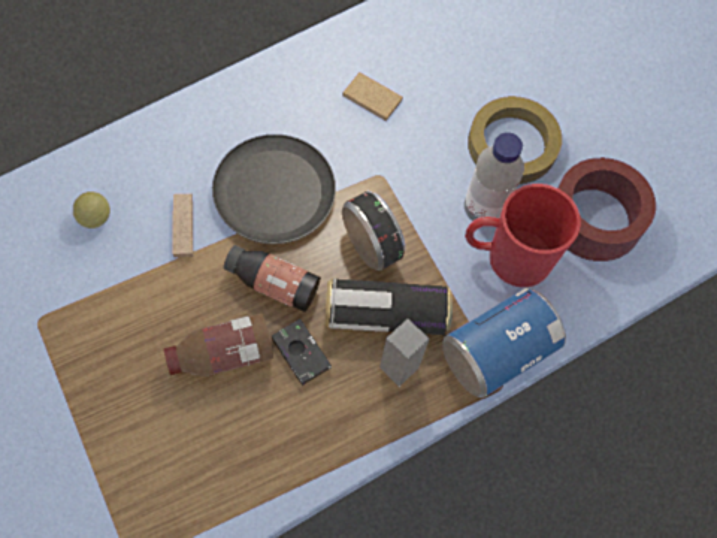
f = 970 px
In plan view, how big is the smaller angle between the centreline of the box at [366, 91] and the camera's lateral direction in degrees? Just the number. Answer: 34
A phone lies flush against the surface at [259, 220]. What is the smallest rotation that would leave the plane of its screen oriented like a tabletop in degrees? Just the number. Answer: 0
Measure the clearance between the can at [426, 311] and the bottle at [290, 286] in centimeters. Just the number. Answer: 1.0
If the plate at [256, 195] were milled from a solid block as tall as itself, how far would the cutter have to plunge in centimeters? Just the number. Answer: 1.0
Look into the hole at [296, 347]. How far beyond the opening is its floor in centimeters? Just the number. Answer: 1.0
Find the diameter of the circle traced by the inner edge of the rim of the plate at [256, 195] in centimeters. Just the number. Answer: 14.1
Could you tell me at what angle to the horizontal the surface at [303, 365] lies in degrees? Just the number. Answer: 1
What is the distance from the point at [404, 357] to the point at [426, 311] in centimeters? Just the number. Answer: 8.0
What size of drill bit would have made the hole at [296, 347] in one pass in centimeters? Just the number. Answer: 1.9
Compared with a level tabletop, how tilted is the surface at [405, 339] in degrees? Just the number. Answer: 1
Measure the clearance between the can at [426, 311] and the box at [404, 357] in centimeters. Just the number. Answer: 1.2
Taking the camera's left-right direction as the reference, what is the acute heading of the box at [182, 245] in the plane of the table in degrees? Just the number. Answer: 86
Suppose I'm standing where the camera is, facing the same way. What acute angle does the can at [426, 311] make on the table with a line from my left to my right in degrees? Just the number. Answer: 3
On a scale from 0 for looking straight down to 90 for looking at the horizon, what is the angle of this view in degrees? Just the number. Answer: 24
